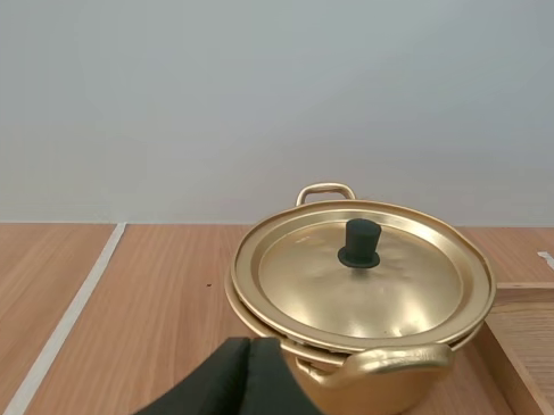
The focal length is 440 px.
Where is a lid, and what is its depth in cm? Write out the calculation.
Pixel: (349, 275)
Opposite edges: (246, 236), (482, 320)
Size in pixels = √((482 - 246)² + (320 - 236)²) = 251 px
Physical size ≈ 16.3 cm
Distance from the camera = focal length · physical size / size in pixels = 440 · 16.3 / 251 = 28.6 cm
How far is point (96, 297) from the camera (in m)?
0.37
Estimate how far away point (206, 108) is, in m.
0.42
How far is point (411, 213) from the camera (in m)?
0.34
